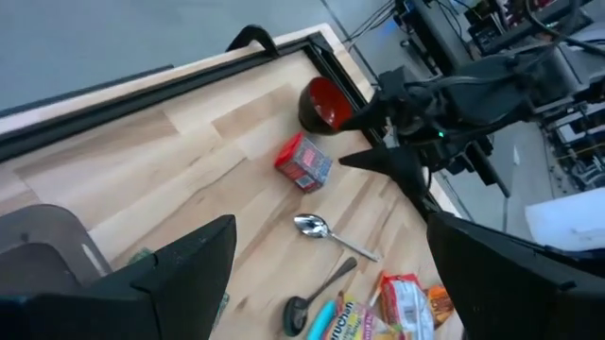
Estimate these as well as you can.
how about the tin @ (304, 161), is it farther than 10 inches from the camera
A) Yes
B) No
A
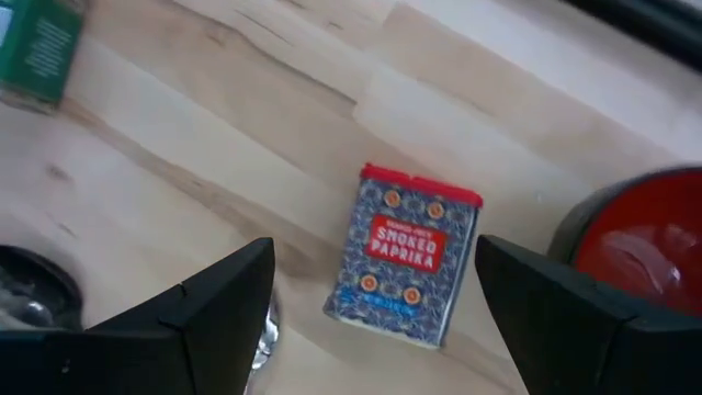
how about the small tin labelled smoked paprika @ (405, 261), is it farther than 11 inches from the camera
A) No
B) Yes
A
